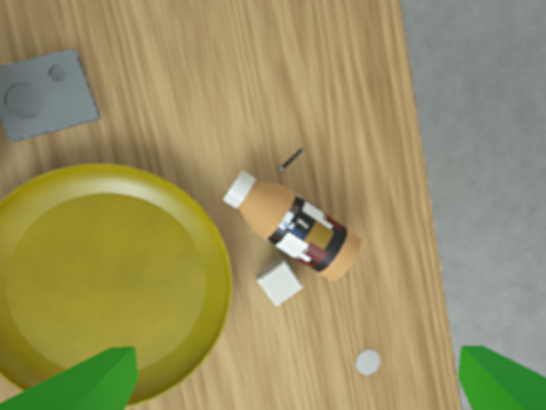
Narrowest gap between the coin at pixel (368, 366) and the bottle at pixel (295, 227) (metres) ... 0.088 metres
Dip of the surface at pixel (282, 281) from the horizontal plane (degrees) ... 0°
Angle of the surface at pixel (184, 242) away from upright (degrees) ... 89°
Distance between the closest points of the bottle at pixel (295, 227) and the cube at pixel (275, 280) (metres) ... 0.006 metres
